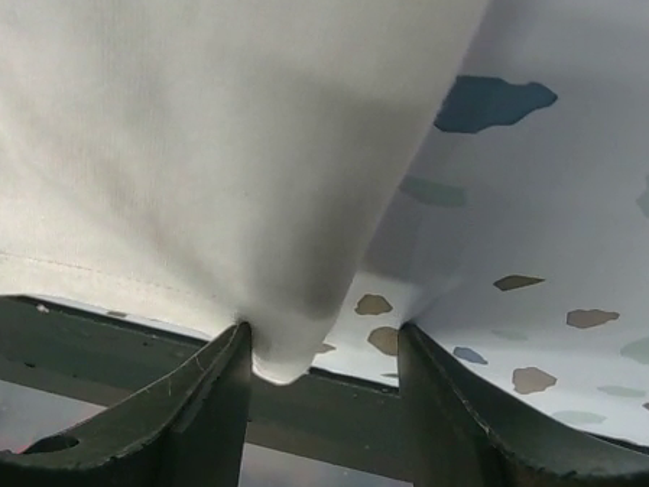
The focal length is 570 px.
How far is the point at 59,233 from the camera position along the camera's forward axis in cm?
13.5

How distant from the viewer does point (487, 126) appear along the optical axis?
8.4 cm

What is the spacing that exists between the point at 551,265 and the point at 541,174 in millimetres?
27

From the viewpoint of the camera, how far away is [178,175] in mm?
107

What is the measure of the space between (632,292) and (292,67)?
0.080 metres

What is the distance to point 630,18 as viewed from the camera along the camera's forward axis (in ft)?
0.215

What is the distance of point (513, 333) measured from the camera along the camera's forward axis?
0.136 meters

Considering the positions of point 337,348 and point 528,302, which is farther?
point 337,348

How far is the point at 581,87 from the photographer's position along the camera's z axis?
0.075 m

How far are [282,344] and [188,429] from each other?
0.069 m

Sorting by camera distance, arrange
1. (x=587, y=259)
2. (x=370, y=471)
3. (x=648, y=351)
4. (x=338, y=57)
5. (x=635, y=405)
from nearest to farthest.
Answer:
(x=338, y=57) → (x=587, y=259) → (x=648, y=351) → (x=635, y=405) → (x=370, y=471)

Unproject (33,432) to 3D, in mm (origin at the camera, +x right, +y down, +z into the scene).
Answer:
(-209, 136, 402)

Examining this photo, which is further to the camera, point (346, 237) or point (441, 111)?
point (346, 237)

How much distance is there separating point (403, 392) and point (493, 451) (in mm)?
73

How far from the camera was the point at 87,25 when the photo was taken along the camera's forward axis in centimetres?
8.3

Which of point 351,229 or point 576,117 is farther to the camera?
point 351,229

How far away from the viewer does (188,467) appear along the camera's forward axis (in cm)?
8.2

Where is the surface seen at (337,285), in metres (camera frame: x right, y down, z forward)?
(0.003, 0.009, 0.123)

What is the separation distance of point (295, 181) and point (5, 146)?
0.191 feet

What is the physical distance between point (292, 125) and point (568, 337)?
0.086 m

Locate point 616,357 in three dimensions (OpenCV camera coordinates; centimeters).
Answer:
(7.1, 2.8, 13.5)

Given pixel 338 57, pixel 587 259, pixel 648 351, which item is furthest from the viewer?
pixel 648 351

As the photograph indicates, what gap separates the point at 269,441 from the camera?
0.871 feet
